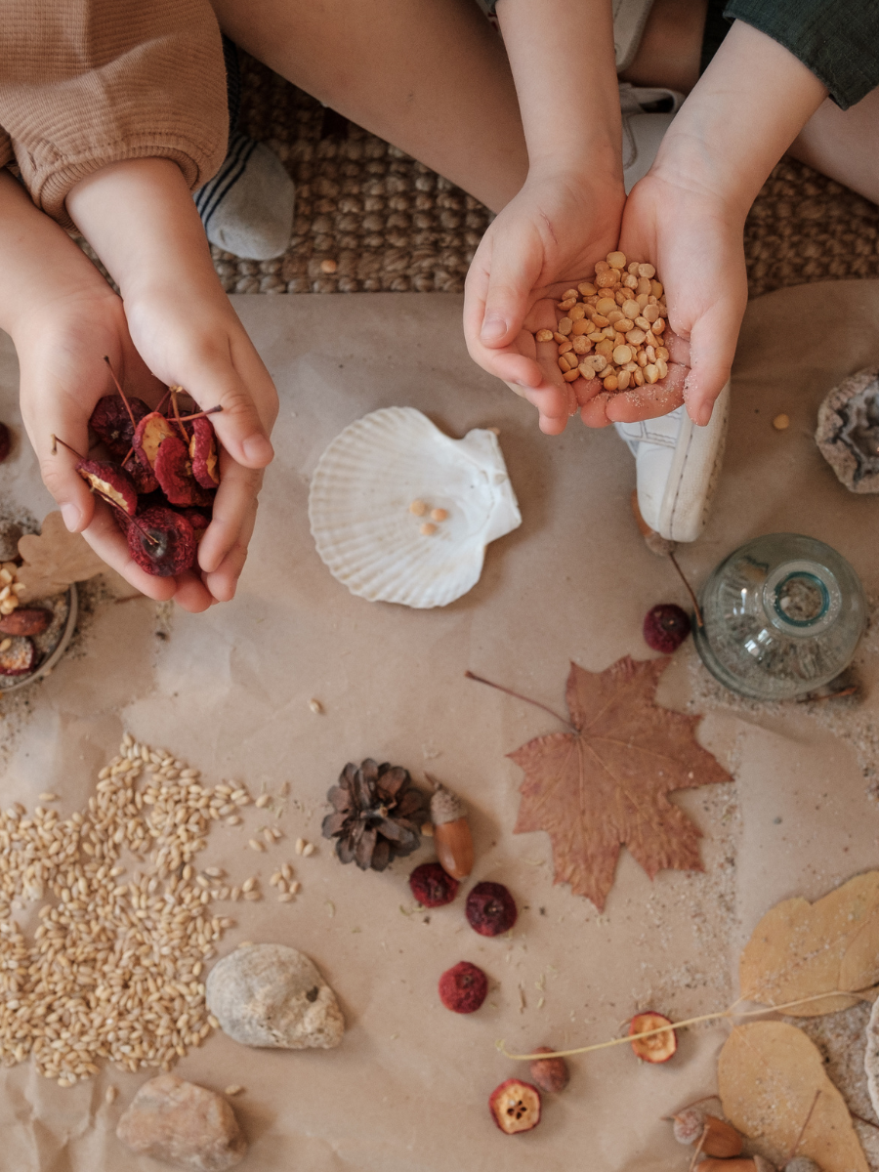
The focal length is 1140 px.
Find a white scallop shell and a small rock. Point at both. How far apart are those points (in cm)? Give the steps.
White scallop shell: at (386, 496), depth ~ 48.2 cm
Small rock: at (274, 1000), depth ~ 44.3 cm
Gap across the image ~ 20.4 cm
Depth gap = 48.2 - 44.3 = 3.9 cm
Straight-line distance = sqrt(gap across the image**2 + depth gap**2) = sqrt(20.4**2 + 3.9**2) = 20.8 cm
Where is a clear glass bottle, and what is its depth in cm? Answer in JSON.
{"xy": [780, 616], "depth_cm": 41.0}
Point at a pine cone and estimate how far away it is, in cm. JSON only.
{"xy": [375, 815], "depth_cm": 44.5}
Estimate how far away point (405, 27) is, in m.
0.41
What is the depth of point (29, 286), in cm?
38.0
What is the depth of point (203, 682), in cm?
47.8
